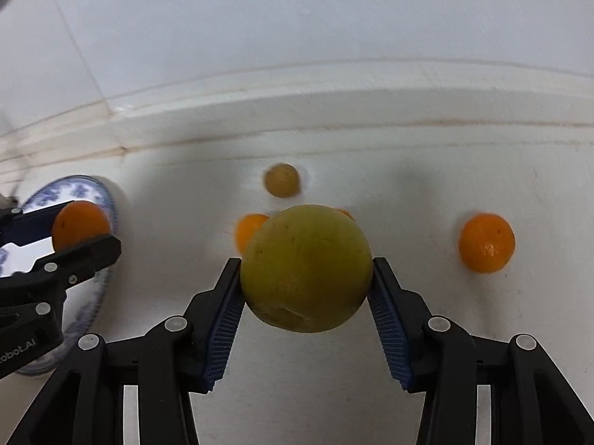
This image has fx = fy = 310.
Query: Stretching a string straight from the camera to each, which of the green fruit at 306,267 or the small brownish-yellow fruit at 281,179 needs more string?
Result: the small brownish-yellow fruit
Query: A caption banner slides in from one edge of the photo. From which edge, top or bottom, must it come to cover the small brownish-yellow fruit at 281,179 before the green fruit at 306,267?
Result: top
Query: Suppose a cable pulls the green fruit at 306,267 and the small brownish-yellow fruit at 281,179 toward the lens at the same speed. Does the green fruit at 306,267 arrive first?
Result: yes
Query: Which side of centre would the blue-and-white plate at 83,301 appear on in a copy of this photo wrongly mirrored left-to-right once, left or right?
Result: right
